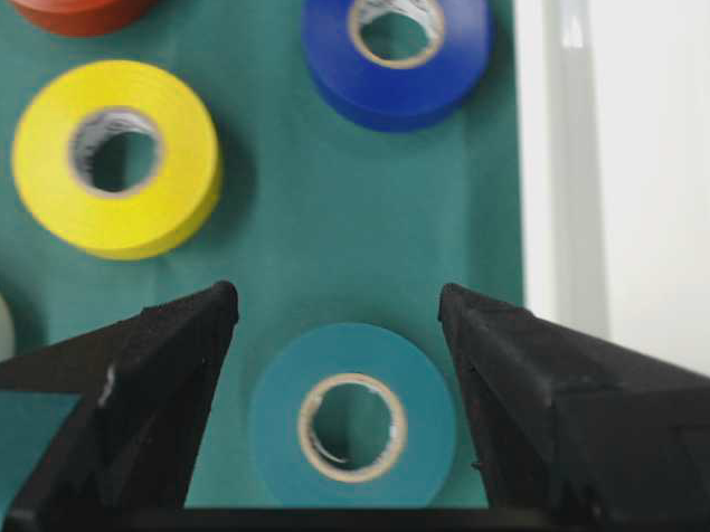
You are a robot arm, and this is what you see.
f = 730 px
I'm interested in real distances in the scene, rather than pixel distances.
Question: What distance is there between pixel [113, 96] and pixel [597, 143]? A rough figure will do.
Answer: Somewhere around 19 cm.

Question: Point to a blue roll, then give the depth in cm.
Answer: [466, 66], 28 cm

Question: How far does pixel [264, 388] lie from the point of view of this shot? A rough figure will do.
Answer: It's roughly 26 cm from the lens.

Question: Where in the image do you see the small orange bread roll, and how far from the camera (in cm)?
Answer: I can't answer that: there isn't a small orange bread roll in the photo.

